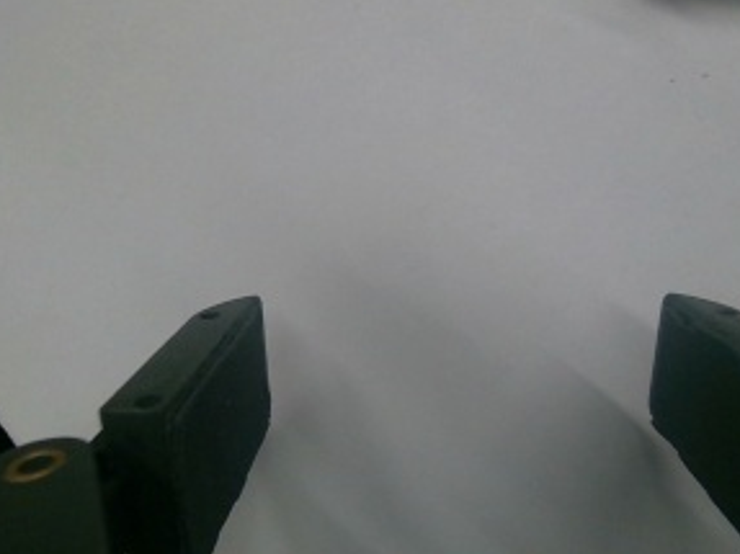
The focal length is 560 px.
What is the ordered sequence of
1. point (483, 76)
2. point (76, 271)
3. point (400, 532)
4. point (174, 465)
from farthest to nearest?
point (483, 76), point (76, 271), point (400, 532), point (174, 465)

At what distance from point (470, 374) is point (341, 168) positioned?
0.208ft

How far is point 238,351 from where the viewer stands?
81 millimetres

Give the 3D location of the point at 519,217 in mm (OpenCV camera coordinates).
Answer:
(37, -15, 136)

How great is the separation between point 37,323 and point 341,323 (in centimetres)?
6.5

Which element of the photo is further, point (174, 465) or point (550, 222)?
point (550, 222)

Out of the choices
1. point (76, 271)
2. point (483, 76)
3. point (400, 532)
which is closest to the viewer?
point (400, 532)

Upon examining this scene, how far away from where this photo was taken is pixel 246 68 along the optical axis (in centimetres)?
16.6

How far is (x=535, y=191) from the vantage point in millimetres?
140

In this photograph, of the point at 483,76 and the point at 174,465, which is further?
the point at 483,76

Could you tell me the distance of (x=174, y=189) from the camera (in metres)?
0.14

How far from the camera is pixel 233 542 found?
10.1 centimetres

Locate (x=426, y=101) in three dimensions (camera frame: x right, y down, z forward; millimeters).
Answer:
(16, -49, 158)

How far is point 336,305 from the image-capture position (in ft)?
0.41

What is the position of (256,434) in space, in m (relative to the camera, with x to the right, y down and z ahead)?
(-0.020, 0.028, 0.100)

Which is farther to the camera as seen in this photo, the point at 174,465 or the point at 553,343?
the point at 553,343

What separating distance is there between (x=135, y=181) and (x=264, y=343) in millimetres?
76

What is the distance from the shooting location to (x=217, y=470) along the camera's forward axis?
0.07 m

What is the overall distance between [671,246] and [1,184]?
0.541 ft

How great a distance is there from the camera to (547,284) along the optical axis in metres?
0.13

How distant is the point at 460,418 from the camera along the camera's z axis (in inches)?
4.36

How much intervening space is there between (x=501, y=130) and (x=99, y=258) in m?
0.11
